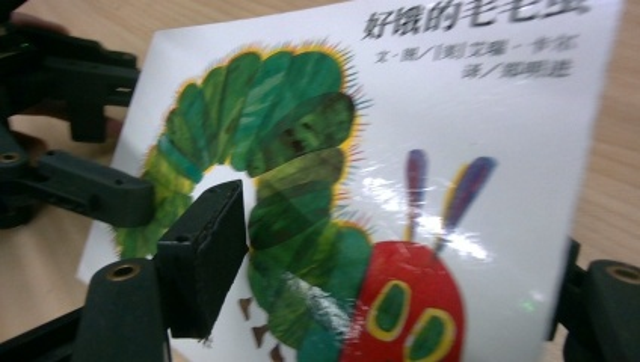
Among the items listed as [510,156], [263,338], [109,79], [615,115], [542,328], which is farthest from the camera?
[109,79]

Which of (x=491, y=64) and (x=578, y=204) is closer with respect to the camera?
(x=491, y=64)

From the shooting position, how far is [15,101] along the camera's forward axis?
0.16 m

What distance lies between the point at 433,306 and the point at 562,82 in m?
0.07

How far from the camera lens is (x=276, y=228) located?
10.9cm

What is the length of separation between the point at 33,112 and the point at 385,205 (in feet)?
0.69

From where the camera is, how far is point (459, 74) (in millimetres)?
95

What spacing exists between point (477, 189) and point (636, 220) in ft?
0.26

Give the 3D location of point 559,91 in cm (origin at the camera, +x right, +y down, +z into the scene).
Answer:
(6.0, -2.2, 8.2)

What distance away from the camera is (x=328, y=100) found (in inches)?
4.43

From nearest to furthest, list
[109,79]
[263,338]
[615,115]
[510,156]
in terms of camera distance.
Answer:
[510,156], [263,338], [615,115], [109,79]

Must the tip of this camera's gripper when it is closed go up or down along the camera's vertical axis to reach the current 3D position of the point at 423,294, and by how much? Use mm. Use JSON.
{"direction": "down", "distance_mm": 24}

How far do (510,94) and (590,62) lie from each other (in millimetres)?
18

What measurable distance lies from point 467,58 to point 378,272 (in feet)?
0.22

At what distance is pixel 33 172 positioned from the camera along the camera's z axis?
12.1 cm

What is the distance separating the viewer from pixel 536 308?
0.208 feet

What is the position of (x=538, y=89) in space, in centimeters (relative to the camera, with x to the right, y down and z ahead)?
(5.7, -2.4, 8.4)

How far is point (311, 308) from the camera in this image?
10.0 cm

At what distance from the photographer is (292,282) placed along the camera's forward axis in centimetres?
10.4

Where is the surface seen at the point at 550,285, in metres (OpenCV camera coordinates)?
(0.045, 0.021, 0.063)

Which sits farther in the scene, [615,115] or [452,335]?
[615,115]

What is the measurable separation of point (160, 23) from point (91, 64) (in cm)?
13.1

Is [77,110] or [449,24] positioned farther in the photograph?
[77,110]

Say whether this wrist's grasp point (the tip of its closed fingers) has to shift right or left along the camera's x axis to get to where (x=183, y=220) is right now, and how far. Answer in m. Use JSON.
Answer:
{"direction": "left", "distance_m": 0.039}

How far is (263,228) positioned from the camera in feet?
0.34

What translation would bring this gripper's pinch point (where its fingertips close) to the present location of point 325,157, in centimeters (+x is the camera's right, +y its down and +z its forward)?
(-0.7, -1.4, -0.4)

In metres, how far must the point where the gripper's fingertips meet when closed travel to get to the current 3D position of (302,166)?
0.02
